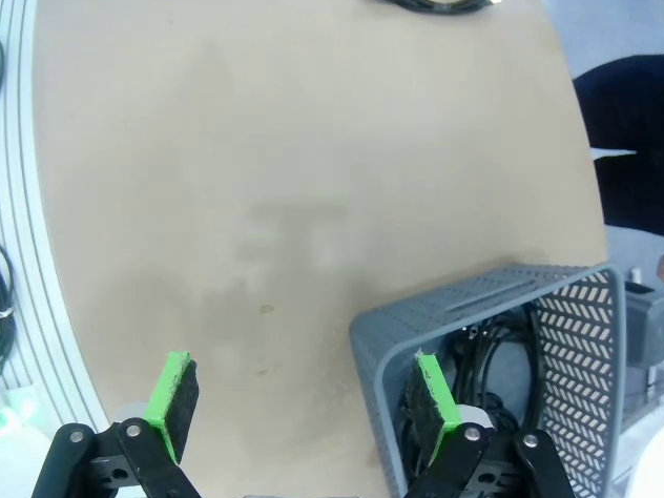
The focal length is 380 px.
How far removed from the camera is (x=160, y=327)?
0.317 m

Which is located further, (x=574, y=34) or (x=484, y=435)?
(x=574, y=34)

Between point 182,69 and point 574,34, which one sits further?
point 574,34

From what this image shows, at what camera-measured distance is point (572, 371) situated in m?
0.321

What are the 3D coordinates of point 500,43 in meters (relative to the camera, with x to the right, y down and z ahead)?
(0.187, -0.230, 0.354)

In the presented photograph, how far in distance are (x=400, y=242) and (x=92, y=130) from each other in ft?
1.021

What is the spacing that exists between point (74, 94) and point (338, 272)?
317 mm

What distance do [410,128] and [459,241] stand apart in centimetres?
11.8

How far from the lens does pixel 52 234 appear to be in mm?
298

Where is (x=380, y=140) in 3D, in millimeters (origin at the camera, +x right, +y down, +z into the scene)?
(45, -100, 339)

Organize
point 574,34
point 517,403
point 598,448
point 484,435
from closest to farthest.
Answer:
1. point 484,435
2. point 598,448
3. point 517,403
4. point 574,34

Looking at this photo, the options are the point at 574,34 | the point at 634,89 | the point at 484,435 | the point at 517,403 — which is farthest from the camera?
the point at 574,34

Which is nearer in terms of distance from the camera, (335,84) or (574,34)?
(335,84)

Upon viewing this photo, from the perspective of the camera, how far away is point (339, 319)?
13.41 inches

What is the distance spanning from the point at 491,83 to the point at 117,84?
1.237 feet

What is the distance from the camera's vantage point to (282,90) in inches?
12.76

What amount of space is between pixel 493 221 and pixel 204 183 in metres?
0.278

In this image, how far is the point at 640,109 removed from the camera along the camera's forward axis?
48.0 cm

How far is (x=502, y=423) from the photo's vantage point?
13.88 inches

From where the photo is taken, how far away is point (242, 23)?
1.034 ft

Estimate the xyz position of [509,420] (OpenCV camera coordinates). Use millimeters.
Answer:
(189, 183, 348)

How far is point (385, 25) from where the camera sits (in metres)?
0.335

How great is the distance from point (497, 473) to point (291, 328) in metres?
0.265
